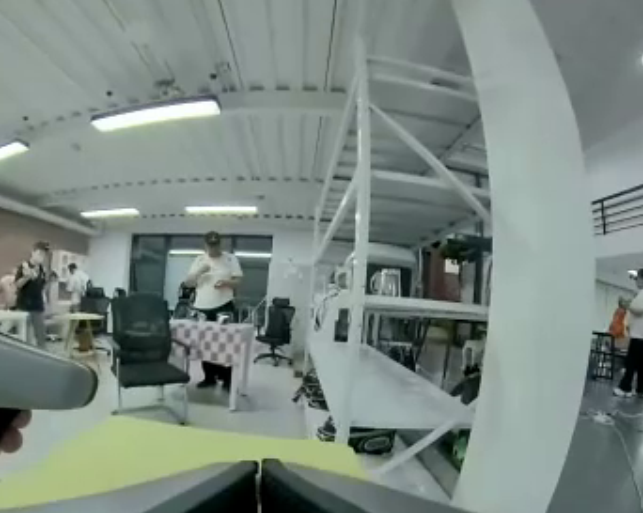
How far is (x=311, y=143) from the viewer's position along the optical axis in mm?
3301

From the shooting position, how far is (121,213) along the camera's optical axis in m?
4.032

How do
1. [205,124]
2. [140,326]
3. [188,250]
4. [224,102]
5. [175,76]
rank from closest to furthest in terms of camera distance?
[140,326] < [175,76] < [224,102] < [205,124] < [188,250]

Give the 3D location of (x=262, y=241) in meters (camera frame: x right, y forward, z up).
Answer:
(-0.976, 4.723, 0.268)

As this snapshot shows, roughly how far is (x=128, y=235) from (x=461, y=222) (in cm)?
486.6

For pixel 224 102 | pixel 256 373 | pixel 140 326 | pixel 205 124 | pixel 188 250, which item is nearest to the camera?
pixel 140 326

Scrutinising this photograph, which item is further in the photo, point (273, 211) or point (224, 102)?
point (273, 211)

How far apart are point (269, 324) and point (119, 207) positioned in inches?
128.17

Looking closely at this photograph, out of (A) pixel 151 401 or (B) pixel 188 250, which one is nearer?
(A) pixel 151 401

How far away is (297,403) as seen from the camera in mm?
2510

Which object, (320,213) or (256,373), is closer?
(320,213)

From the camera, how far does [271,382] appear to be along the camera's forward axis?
3.147 meters

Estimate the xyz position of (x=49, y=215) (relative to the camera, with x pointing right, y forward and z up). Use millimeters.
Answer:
(-4617, 3660, 1010)

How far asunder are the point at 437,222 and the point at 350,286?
1.913 ft

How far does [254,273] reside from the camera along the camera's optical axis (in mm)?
4621

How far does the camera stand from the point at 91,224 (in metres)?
4.141

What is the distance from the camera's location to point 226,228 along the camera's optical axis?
459.8 cm

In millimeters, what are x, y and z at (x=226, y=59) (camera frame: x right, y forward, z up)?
(-657, 2012, 1578)

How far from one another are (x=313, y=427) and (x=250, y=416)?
721mm

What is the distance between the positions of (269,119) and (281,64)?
2.409 ft

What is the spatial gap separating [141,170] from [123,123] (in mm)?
1764

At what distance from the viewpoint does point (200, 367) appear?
2.838 metres

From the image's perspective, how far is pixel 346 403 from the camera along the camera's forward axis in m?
0.806
